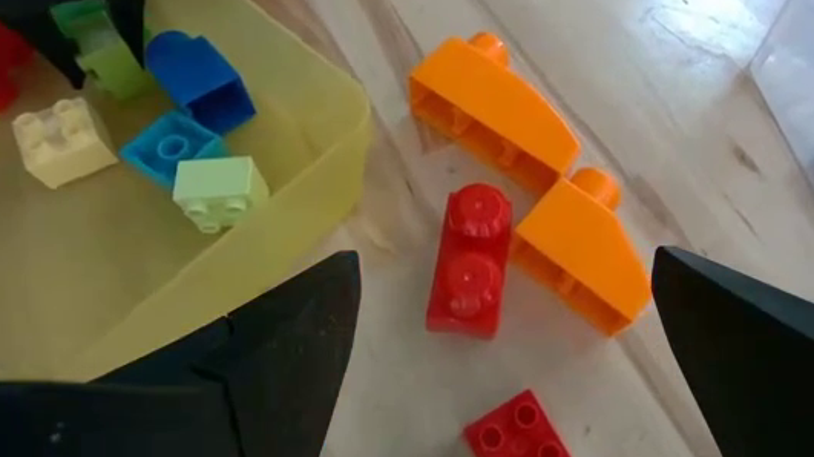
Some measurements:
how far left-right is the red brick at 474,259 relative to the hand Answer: Left 0.9 centimeters.
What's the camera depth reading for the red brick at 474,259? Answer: 20.5 centimeters.
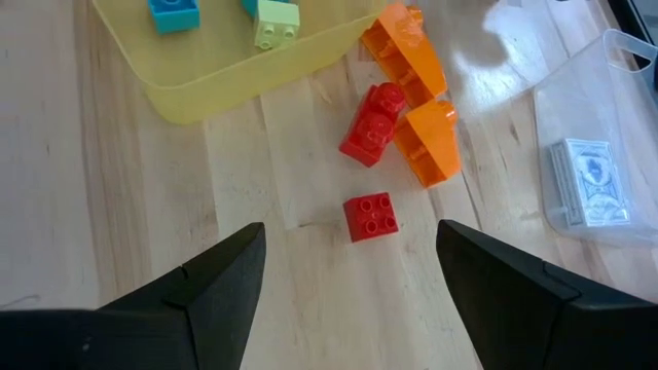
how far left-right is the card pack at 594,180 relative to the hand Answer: Right 25.8 centimeters.
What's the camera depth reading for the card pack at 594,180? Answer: 33.3 centimeters.
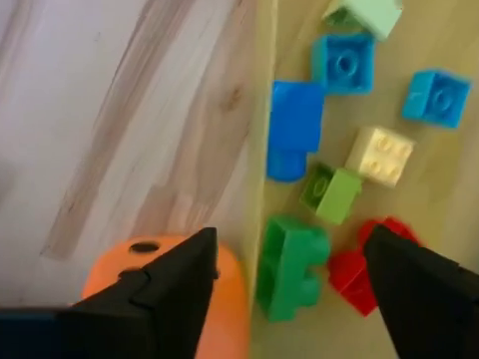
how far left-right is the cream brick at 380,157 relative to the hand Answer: Right 6.8 centimeters.
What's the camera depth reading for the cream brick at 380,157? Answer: 21.2 centimeters.
